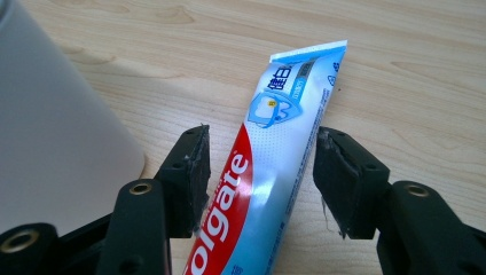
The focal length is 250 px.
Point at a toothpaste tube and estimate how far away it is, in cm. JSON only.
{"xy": [235, 249], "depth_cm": 10.7}
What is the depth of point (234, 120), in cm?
17.8
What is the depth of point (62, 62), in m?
0.089
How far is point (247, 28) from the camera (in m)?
0.221
